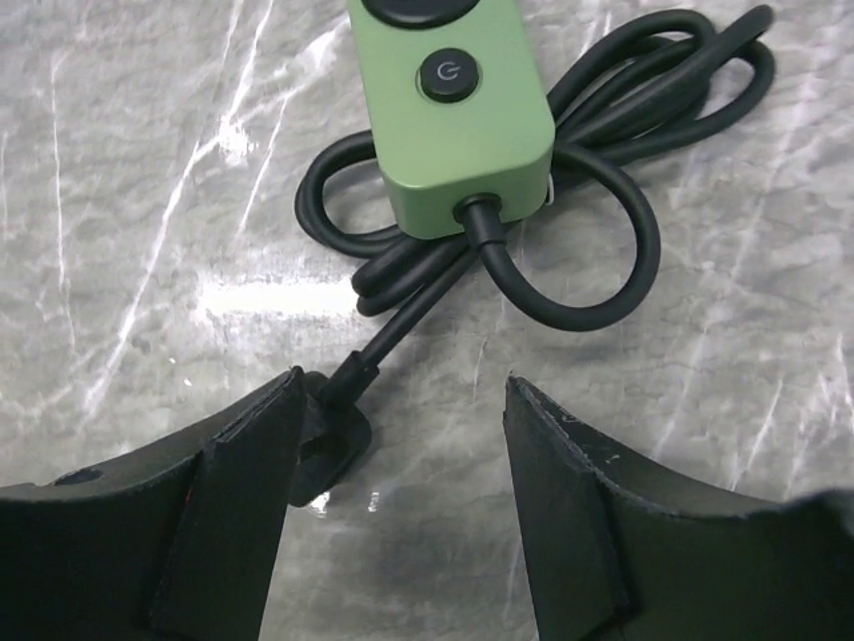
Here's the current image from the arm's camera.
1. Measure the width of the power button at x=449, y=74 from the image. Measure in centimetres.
1.6 cm
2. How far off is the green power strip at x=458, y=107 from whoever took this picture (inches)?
5.4 in
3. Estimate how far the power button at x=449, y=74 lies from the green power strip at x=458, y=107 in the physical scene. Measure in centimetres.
0.9 cm
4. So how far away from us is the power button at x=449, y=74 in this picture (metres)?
0.138 m
